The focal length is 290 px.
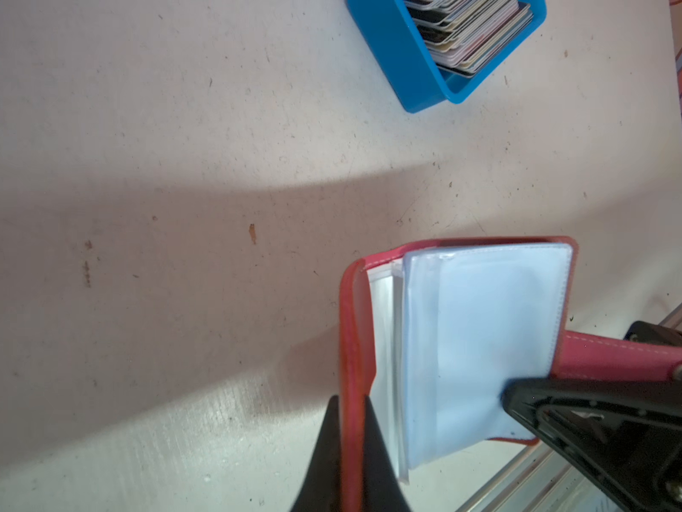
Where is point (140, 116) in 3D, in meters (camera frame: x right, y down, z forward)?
(-0.089, -0.058, 0.129)

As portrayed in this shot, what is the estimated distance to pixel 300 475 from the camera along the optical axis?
0.160 meters

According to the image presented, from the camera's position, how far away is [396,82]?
180 millimetres

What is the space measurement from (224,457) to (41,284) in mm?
105

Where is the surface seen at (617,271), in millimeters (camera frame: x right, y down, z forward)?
(319, 17, 323)

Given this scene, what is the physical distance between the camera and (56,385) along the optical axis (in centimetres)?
11.7

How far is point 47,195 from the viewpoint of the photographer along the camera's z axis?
0.381 feet

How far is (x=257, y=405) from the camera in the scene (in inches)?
5.91

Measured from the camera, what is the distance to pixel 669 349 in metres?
0.122

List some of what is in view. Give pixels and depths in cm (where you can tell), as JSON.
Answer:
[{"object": "clear plastic sleeves", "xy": [480, 337]}, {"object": "red snap-button strap", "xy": [626, 356], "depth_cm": 12.4}]

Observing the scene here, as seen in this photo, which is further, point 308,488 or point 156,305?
point 156,305

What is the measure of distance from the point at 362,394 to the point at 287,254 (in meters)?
0.091

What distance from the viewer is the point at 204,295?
5.50 inches

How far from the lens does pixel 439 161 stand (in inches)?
8.09

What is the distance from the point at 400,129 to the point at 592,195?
0.844 feet

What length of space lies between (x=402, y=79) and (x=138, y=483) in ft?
0.778

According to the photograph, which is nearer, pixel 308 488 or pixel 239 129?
pixel 308 488

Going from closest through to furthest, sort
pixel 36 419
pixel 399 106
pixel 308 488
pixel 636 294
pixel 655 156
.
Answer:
pixel 308 488, pixel 36 419, pixel 399 106, pixel 636 294, pixel 655 156
